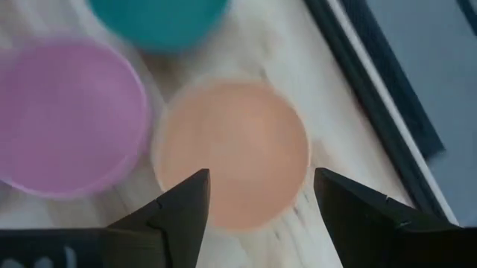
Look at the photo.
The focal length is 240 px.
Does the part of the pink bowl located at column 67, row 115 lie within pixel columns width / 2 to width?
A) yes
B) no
B

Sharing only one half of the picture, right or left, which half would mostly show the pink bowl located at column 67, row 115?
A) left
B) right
A

